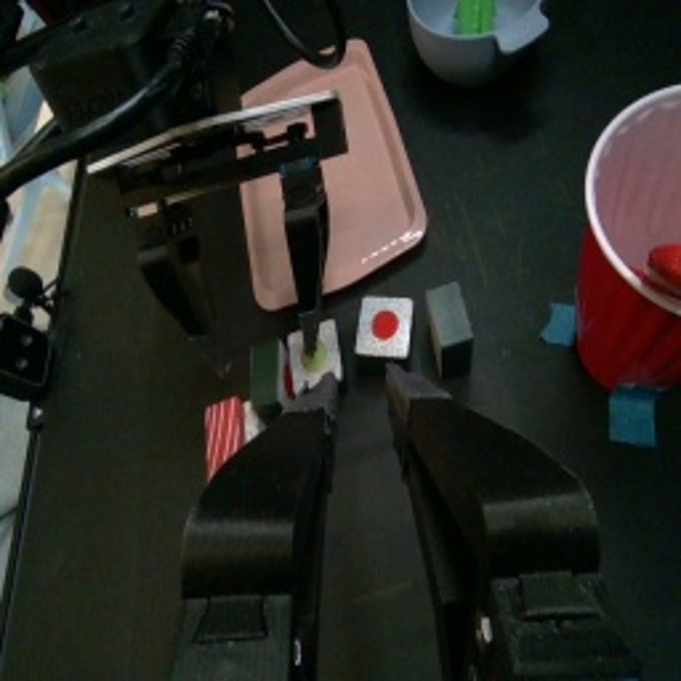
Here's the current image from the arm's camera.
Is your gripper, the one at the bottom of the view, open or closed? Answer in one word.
Open

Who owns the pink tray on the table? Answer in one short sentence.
I can't tell who owns the tray from this photo.

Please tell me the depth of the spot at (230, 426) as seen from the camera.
around 29.1 centimeters

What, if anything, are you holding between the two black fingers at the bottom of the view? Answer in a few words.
Nothing, the fingers are empty.

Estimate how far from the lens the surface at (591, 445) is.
around 26.2 centimeters

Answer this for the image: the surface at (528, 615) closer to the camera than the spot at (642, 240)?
yep

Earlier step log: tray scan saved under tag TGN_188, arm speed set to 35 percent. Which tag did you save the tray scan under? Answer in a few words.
Tag TGN_188

